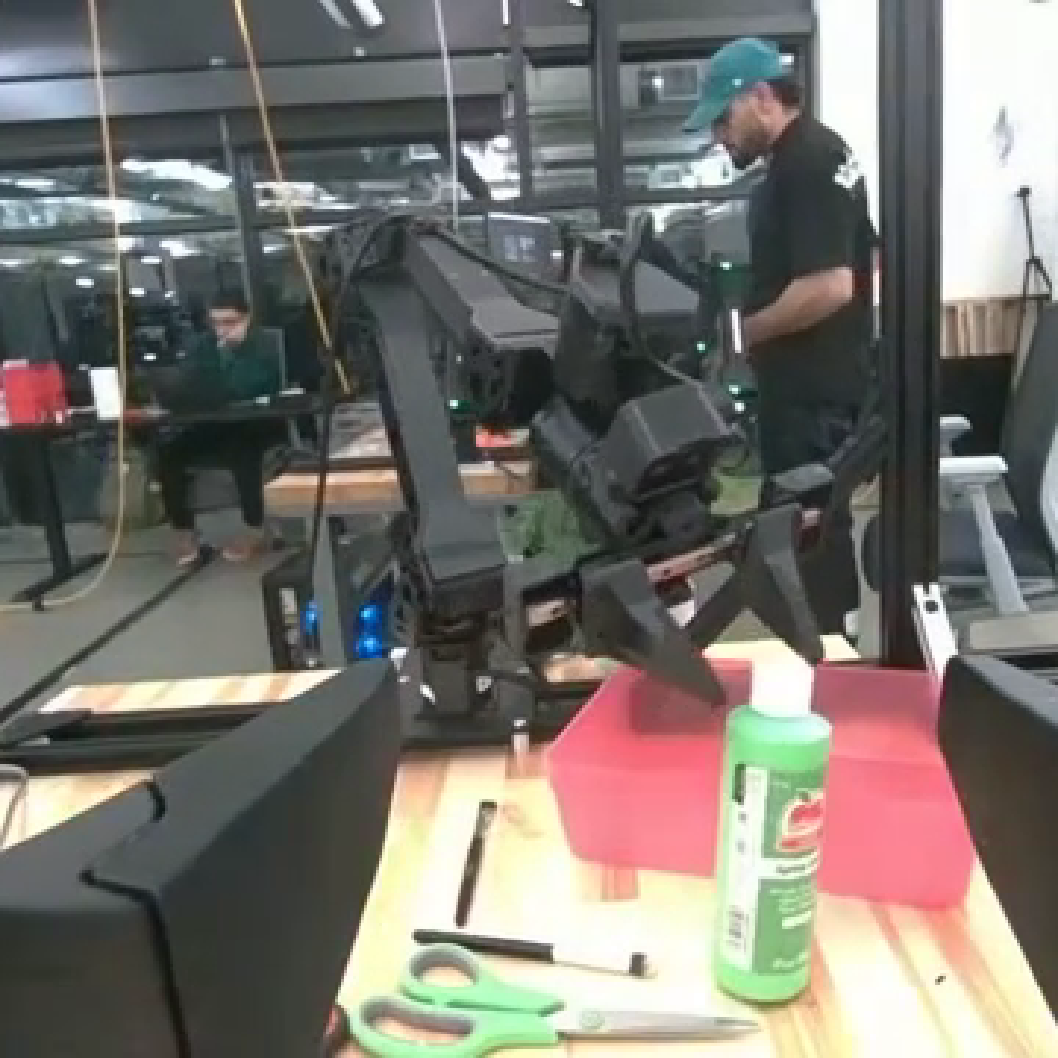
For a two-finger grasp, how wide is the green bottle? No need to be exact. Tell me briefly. I'd say 49 mm.
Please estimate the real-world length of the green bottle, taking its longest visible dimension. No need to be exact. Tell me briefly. Best guess, 167 mm.
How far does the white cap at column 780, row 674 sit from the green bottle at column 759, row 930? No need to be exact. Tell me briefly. I'd say 123 mm.
